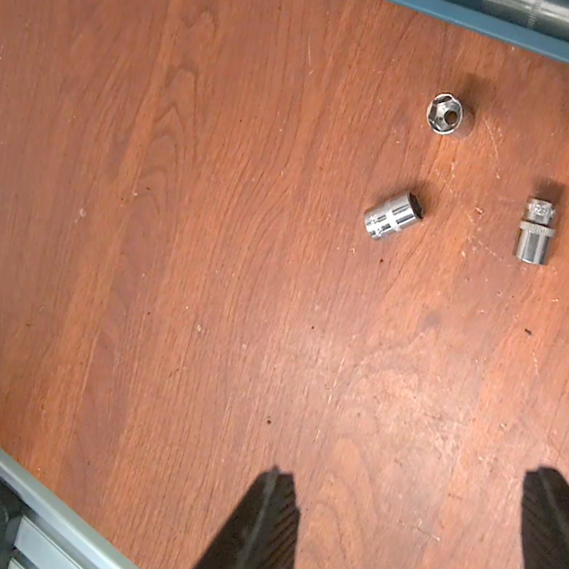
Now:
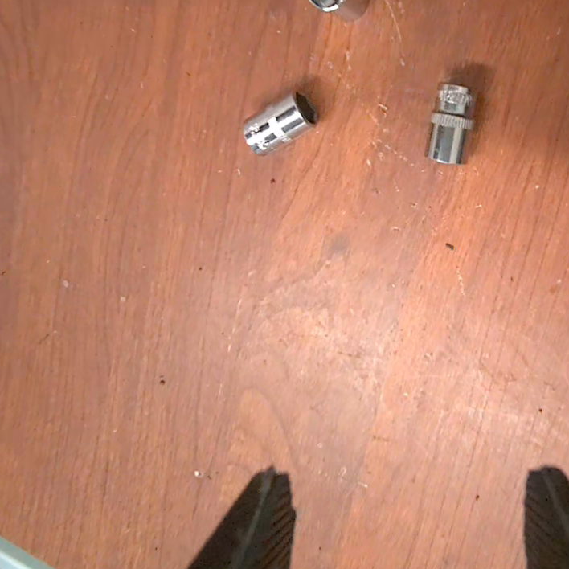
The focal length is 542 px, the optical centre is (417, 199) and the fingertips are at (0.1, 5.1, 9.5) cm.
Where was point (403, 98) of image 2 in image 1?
[497, 204]
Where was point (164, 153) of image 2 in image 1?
[293, 229]
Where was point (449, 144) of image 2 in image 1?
[534, 248]
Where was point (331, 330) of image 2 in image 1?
[419, 393]
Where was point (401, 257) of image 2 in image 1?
[485, 337]
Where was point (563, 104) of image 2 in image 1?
out of view
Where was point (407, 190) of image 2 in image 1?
[494, 280]
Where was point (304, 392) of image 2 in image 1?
[391, 446]
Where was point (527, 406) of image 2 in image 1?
out of view
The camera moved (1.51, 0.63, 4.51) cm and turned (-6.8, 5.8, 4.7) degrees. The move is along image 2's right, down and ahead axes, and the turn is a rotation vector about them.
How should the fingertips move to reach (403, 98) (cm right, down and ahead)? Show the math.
Match in image 1: (497, 204)
Lens distortion: small, but non-square pixels can throw off triangulation
Depth ≈ 20.2 cm
Right of the camera ≈ -0.5 cm
Down from the camera ≈ -3.5 cm
Offset = (right, down, depth) - fingertips = (-0.5, -3.5, 20.2) - (0.1, 5.1, 9.5) = (-0.6, -8.6, 10.7) cm
Is that point where the fingertips would close? no
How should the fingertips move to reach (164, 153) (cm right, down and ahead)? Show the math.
Match in image 1: (293, 229)
Lens distortion: small
With the camera's turn undone = (293, 229) rotated by (6.8, -5.8, -4.7) degrees = (234, 177)
Shift in x = 234 - 164 = 70 px
Pixels from centre = 234 - 417 = -183 px
Depth = (focal length × move right - pixels from centre × move ahead) / shift = (542 × 1.51 - (-183) × 4.51) / 70 = (818.42 - (-825.33)) / 70 = 1643.75 / 70 = 23.5 cm
Right of the camera ≈ -10.9 cm
Down from the camera ≈ -1.8 cm
Offset = (right, down, depth) - fingertips = (-10.9, -1.8, 23.5) - (0.1, 5.1, 9.5) = (-11.0, -6.9, 14.0) cm
Is that point where the fingertips would close? no
